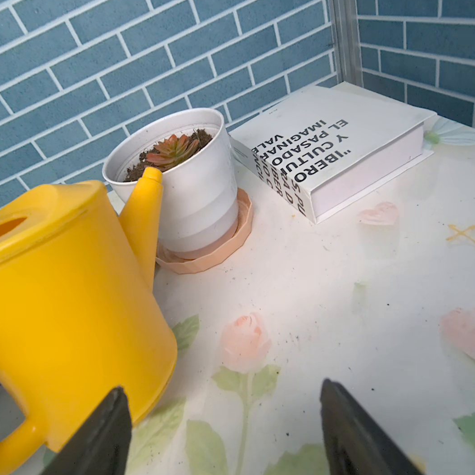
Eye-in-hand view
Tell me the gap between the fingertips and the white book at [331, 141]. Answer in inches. 12.9 inches
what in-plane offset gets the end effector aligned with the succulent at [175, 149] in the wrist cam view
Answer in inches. 1.8 inches left and 0.4 inches up
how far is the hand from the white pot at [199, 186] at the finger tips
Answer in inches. 8.2 inches
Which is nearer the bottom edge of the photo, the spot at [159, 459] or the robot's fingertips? the spot at [159, 459]
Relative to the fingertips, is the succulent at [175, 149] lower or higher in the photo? higher
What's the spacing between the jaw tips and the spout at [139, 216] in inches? 5.7 inches
